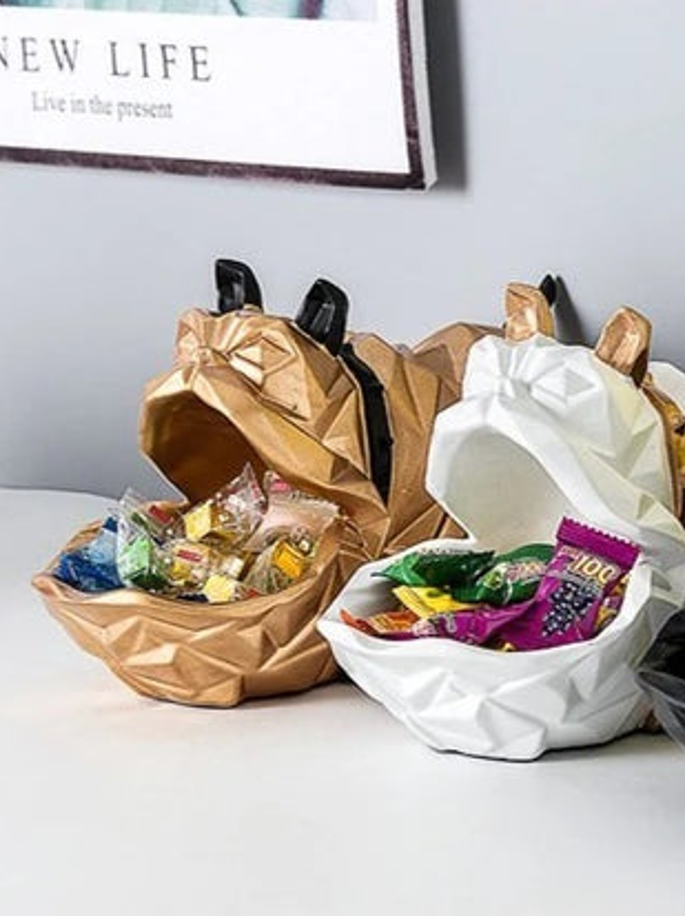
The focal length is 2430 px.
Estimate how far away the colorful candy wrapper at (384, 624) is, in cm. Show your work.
Opposite edges: (341, 621), (420, 621)
Real span ≈ 3.3 cm
Apparent span = 420 - 341 = 79 px
Depth = focal length · real span / apparent span = 2430 · 3.3 / 79 = 101.5 cm
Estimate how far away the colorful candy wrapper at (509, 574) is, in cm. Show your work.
Opposite edges: (452, 592), (550, 561)
Real span ≈ 4.3 cm
Apparent span = √((550 - 452)² + (592 - 561)²) = 103 px
Depth = focal length · real span / apparent span = 2430 · 4.3 / 103 = 101.4 cm
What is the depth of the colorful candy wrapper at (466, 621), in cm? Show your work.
Opposite edges: (413, 629), (527, 614)
Real span ≈ 4.6 cm
Apparent span = √((527 - 413)² + (629 - 614)²) = 115 px
Depth = focal length · real span / apparent span = 2430 · 4.6 / 115 = 97.2 cm
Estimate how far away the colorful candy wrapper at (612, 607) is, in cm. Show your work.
Opposite edges: (625, 575), (597, 634)
Real span ≈ 2.7 cm
Apparent span = √((625 - 597)² + (634 - 575)²) = 65 px
Depth = focal length · real span / apparent span = 2430 · 2.7 / 65 = 100.9 cm
